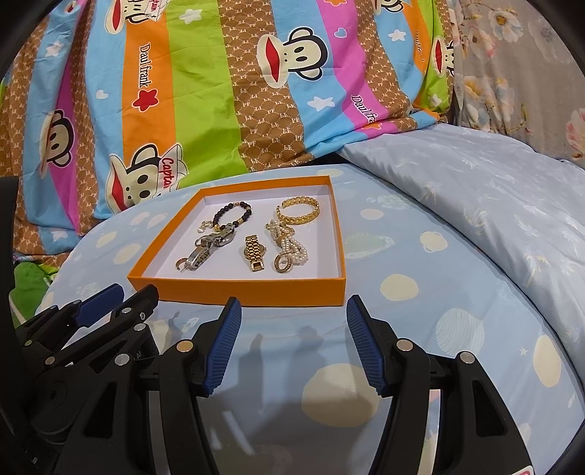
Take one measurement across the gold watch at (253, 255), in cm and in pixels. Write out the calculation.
Physical size ~ 3.7 cm
Opposite edges: (252, 271), (256, 235)
Size in pixels = sqrt((256 - 252)**2 + (271 - 235)**2) = 36 px
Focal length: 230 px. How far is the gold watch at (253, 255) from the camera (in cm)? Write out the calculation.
Depth = focal length * physical size / size in pixels = 230 * 3.7 / 36 = 23.6 cm
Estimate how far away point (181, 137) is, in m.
0.41
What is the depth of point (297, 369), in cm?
13.4
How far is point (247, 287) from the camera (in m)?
0.17
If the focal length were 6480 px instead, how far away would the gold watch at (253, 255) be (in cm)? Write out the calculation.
Depth = focal length * physical size / size in pixels = 6480 * 3.7 / 36 = 666.0 cm
